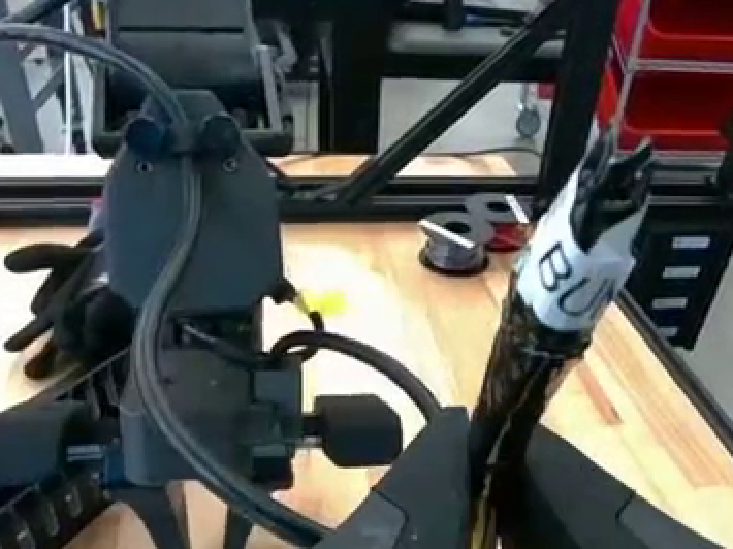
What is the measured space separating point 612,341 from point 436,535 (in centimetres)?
51.2

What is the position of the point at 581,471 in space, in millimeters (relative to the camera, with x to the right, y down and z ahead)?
(26, 24, 77)

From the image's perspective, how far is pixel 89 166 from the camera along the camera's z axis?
78.2 centimetres

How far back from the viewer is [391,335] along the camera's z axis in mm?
534

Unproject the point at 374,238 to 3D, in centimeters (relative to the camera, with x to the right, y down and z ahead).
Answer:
(0.9, -3.5, 67.0)

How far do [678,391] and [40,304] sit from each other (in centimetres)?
49.0

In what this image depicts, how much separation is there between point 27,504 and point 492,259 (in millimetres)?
441

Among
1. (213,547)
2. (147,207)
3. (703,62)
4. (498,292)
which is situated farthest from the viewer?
(703,62)

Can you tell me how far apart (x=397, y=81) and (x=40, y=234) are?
66.5 centimetres

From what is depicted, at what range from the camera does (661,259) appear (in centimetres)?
75.4

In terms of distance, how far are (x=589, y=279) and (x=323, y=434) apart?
248 mm

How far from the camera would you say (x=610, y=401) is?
0.471m

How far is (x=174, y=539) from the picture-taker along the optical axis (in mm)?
281

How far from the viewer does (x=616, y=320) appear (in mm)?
562

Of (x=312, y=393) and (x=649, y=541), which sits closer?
(x=649, y=541)

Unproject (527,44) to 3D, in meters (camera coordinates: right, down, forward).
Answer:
(0.170, -0.240, 0.704)

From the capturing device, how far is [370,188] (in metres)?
0.713

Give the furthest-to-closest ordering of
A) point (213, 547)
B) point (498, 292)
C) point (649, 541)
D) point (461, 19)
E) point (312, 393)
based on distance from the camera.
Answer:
point (461, 19) > point (498, 292) > point (312, 393) > point (213, 547) > point (649, 541)

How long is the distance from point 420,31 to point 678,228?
589 millimetres

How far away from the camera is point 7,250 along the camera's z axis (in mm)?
630

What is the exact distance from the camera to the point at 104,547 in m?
0.362

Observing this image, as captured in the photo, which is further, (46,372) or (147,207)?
(46,372)

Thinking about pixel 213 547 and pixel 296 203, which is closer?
pixel 213 547
